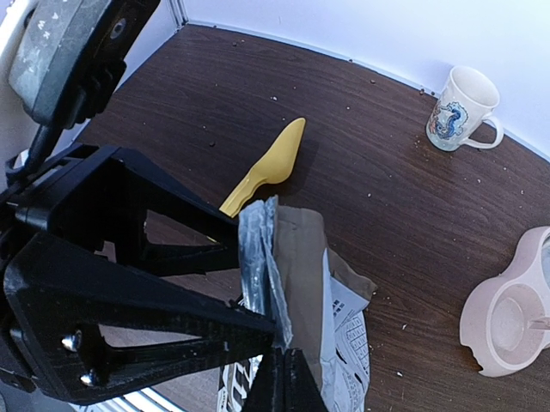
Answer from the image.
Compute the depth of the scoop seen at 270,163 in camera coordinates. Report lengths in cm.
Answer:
41.0
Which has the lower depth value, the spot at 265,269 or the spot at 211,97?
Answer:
spot at 265,269
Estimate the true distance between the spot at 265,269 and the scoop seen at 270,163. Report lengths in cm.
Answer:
31.7
